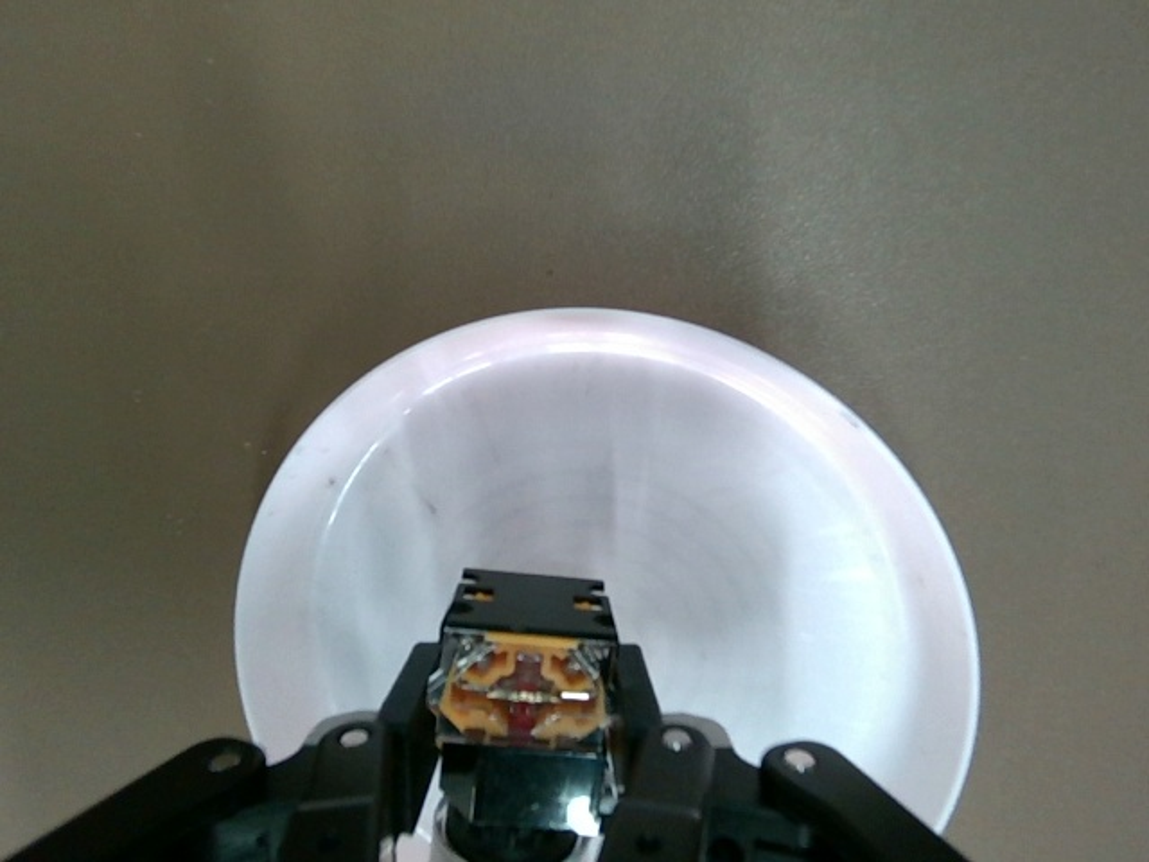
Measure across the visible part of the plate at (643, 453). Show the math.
Actual span ≈ 17.2 cm
Edge pixels: (256, 514), (965, 589)
Apparent span = sqrt((965 - 256)^2 + (589 - 514)^2) = 713 px
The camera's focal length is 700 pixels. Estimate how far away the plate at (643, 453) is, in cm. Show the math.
Distance = focal length * actual span / apparent span = 700 * 17.2 / 713 = 16.9 cm
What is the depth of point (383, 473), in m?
0.18
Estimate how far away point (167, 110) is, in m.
0.18
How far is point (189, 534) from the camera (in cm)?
20.2
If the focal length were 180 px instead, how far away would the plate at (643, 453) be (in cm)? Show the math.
Distance = focal length * actual span / apparent span = 180 * 17.2 / 713 = 4.3 cm
